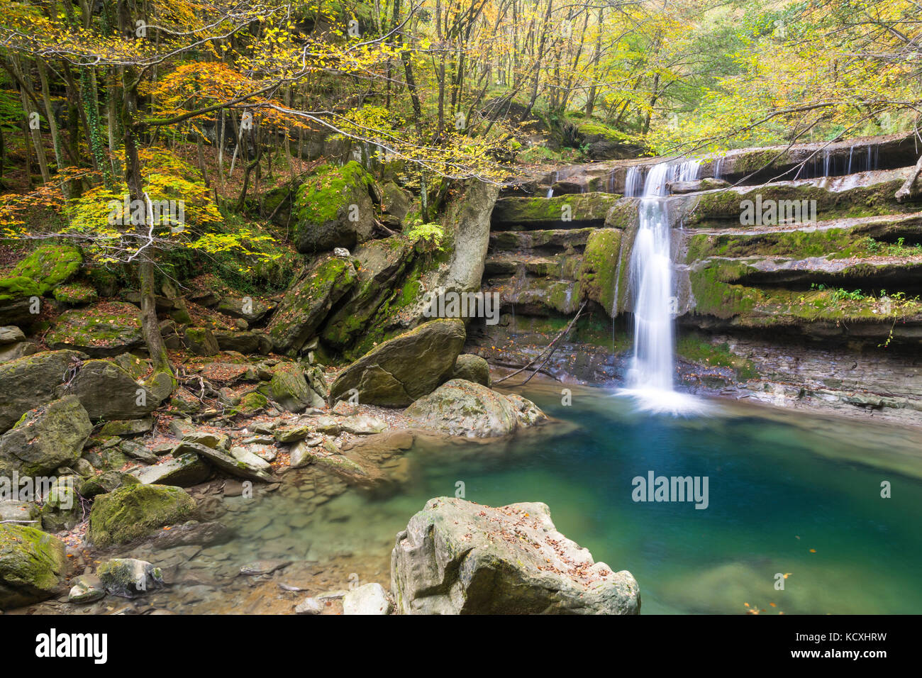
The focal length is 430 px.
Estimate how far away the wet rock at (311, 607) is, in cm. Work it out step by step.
Endpoints: (295, 606), (324, 607)
Real size ≈ 26.1 cm
Apparent size = √((324 − 295)² + (607 − 606)²) = 29 px
Distance = focal length × real size / apparent size = 430 × 26.1 / 29 = 387.0 cm
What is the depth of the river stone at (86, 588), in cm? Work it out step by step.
Endpoints: (69, 591), (105, 591)
Real size ≈ 32.3 cm
Apparent size = 105 − 69 = 36 px
Distance = focal length × real size / apparent size = 430 × 32.3 / 36 = 385.8 cm
